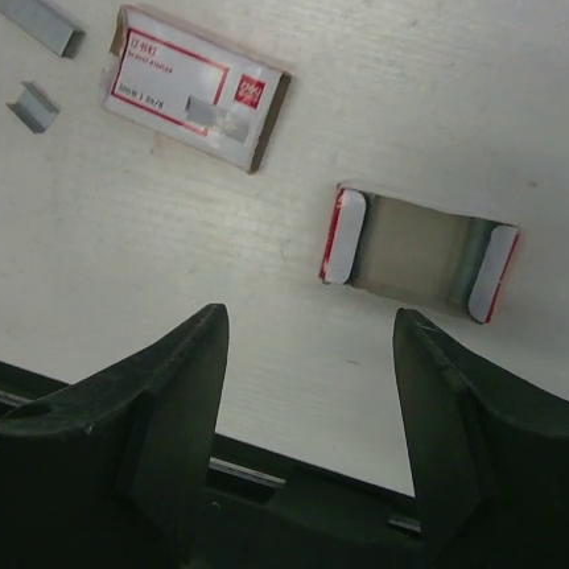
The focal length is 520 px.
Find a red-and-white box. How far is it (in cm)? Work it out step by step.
Location: (180, 83)
Edge pixels: (111, 50), (268, 119)
Size in pixels = sqrt((268 - 111)^2 + (119 - 50)^2) = 171 px
Physical size: about 6.6 cm
Distance = focal length * physical size / size in pixels = 520 * 6.6 / 171 = 20.1 cm
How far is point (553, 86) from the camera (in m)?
0.18
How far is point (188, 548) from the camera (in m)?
0.11
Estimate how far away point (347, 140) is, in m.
0.20
